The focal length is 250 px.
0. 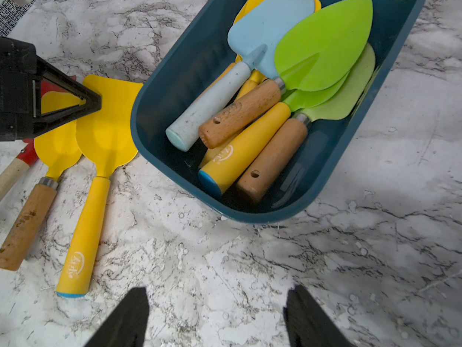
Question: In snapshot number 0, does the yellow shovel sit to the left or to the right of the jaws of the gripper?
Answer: Left.

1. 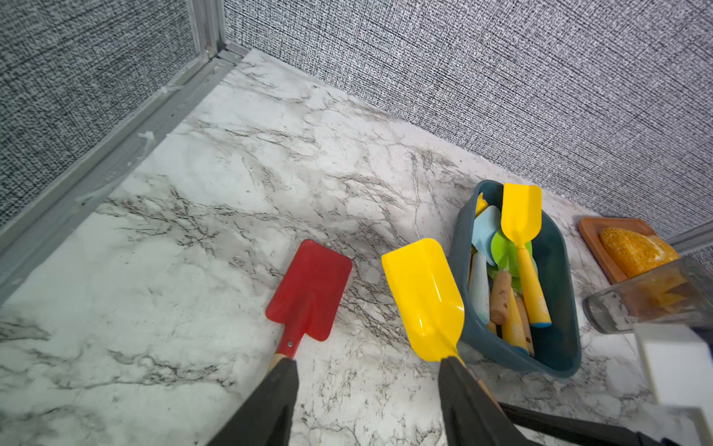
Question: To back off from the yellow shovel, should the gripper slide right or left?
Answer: Left.

